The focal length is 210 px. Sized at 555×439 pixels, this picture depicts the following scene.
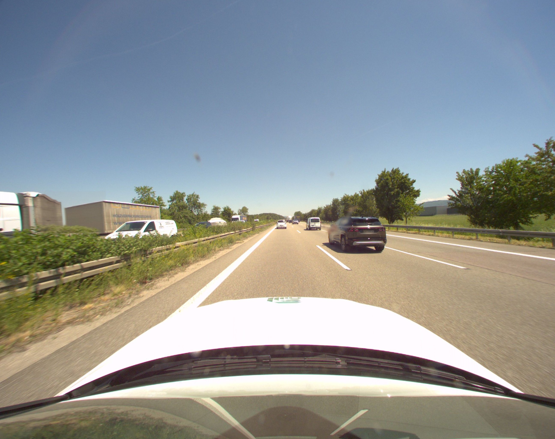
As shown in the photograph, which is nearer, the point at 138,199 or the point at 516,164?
the point at 516,164

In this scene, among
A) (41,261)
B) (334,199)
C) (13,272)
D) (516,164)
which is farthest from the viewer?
(334,199)

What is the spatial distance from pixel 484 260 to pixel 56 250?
1171 cm

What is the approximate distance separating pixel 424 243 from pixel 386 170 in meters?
28.1

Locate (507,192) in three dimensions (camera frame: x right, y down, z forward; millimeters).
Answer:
(18038, -2041, 16567)

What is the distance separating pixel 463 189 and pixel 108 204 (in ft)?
111

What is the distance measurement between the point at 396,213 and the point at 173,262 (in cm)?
3582

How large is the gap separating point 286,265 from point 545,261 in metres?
8.77

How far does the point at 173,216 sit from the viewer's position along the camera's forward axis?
52.8 metres

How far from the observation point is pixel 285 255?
29.3ft

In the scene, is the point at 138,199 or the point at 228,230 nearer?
the point at 228,230

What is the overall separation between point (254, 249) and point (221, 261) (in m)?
3.14

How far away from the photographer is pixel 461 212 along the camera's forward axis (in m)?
20.4

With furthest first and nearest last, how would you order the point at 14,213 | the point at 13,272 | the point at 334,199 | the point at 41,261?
the point at 334,199 → the point at 14,213 → the point at 41,261 → the point at 13,272

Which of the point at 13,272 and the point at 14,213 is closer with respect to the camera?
the point at 13,272

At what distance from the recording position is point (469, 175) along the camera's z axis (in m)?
20.2

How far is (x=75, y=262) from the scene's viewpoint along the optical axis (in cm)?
425

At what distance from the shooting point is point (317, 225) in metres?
27.9

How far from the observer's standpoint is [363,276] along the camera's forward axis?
18.1ft

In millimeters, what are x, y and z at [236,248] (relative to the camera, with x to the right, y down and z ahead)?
(-2432, 1640, 11253)

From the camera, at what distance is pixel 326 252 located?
374 inches

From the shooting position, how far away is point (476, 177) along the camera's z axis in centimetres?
1999

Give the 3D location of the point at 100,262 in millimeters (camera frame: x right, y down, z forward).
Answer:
(-3968, 960, 4561)
